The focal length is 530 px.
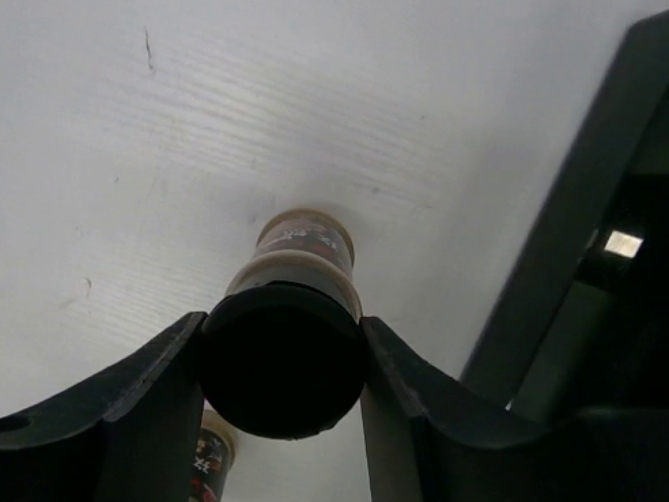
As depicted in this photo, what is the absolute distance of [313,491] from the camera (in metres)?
0.288

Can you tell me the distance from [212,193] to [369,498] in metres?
0.185

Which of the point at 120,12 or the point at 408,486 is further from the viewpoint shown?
the point at 120,12

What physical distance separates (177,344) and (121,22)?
18.5cm

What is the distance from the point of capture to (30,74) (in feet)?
0.783

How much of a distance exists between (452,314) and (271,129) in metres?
0.128

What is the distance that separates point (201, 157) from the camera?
25.0cm

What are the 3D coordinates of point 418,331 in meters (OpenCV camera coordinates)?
(0.042, 0.041, 0.273)

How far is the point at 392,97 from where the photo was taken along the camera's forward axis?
0.821 feet

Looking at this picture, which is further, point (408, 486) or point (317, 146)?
point (317, 146)

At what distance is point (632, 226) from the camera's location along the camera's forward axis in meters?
0.265

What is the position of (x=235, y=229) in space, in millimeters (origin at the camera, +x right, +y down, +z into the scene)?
(-48, -11, 258)

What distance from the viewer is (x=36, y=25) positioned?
235 millimetres

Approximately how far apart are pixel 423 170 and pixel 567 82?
3.03 inches

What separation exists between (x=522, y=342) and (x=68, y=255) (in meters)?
0.218

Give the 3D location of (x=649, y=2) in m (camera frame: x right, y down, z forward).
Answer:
(0.142, -0.112, 0.248)

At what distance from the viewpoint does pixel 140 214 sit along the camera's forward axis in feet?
0.833

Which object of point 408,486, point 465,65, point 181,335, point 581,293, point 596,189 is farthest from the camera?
point 581,293

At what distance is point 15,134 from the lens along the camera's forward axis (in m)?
0.243

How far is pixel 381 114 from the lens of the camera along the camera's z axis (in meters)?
0.251

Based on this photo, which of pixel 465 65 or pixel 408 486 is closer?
pixel 408 486

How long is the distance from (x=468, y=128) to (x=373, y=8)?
7.0 centimetres

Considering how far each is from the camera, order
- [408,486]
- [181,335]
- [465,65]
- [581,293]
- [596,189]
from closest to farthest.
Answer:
[408,486] → [181,335] → [596,189] → [465,65] → [581,293]
